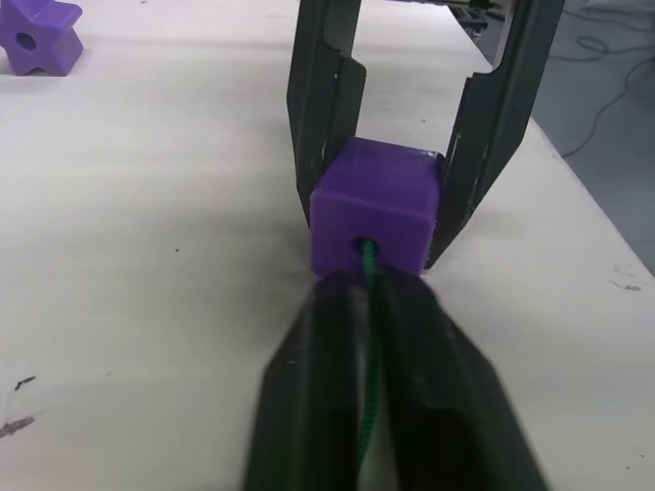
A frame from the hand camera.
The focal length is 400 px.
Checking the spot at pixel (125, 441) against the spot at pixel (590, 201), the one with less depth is the spot at pixel (125, 441).
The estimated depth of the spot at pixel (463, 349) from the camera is sixty-eight millimetres.
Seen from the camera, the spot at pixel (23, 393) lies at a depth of eighty-seven millimetres.
